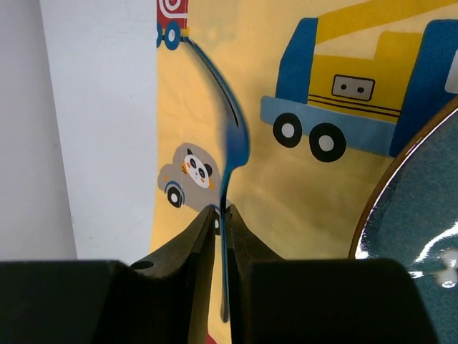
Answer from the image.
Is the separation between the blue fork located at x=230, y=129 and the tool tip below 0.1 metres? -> Yes
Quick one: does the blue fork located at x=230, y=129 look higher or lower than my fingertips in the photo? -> Higher
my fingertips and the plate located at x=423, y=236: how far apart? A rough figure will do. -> Approx. 0.09 metres
